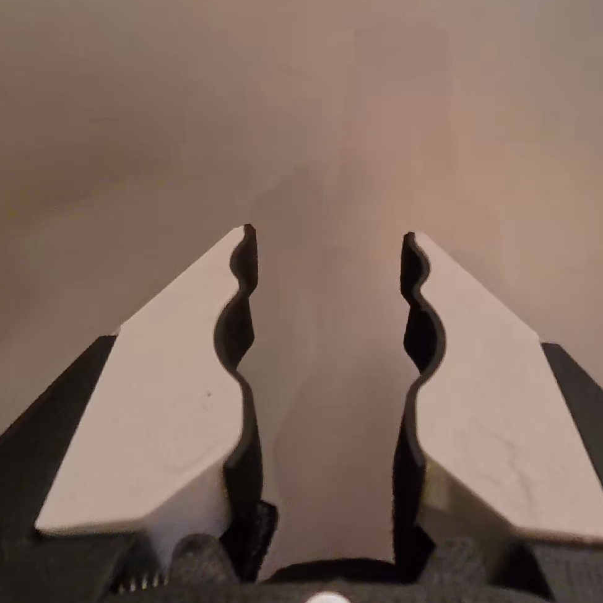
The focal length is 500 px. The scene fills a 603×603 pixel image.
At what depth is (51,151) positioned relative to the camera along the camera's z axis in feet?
0.79

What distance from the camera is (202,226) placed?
0.21m

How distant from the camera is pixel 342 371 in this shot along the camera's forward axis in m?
0.18

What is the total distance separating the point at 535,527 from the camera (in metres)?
0.06

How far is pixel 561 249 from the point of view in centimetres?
18.7

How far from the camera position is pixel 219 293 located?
10.5 centimetres

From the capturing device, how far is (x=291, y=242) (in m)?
0.20

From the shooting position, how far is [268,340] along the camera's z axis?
0.18m
